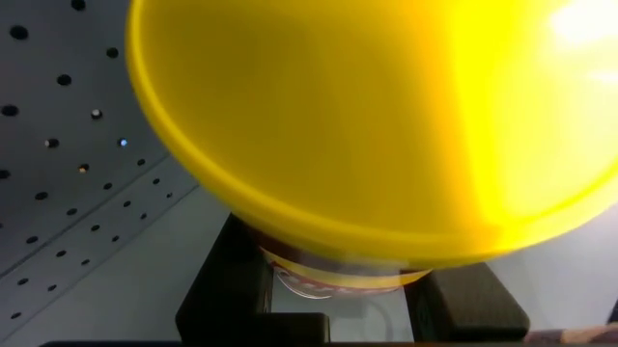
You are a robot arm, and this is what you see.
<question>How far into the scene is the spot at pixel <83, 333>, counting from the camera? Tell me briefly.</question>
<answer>Depth: 222 millimetres.</answer>
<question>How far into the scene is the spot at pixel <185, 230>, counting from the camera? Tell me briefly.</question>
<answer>Depth: 257 millimetres.</answer>
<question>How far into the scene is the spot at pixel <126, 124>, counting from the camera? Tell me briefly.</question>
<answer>Depth: 204 millimetres.</answer>
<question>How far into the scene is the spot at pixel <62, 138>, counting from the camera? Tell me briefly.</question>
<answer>Depth: 181 millimetres.</answer>
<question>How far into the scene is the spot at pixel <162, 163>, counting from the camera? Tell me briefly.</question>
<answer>Depth: 240 millimetres.</answer>
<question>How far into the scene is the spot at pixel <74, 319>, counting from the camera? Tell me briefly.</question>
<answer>Depth: 227 millimetres.</answer>
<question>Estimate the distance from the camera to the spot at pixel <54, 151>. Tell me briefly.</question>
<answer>I'd estimate 181 millimetres.</answer>
